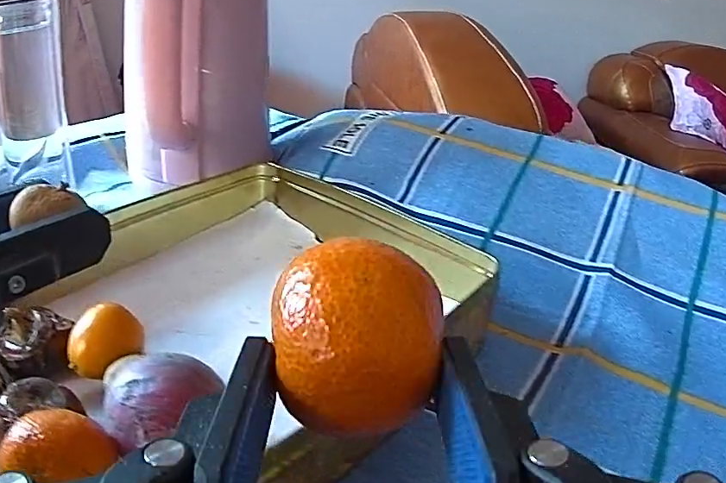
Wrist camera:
Between the blue checked cloth at column 668, row 331 and the orange at column 356, row 308, how far is it?
27.2 cm.
check: width of the orange at column 356, row 308 < 1.6 cm?
No.
Depth reading at the blue checked cloth?
28.4 cm.
What distance is the orange at column 356, row 308 from the camera at?
10.5 cm.
